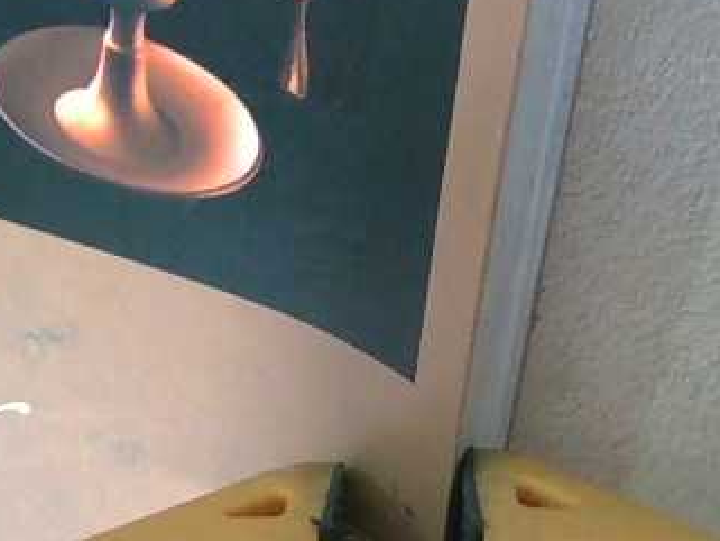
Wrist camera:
Prompt: What is the distance between the camera and pixel 436,209?
Response: 8.0 centimeters

Prompt: Depth to pixel 234,104, please.
Response: 8.7 centimeters

Prompt: What's the z-distance of pixel 90,322 from the camera?
Response: 10.2 centimeters

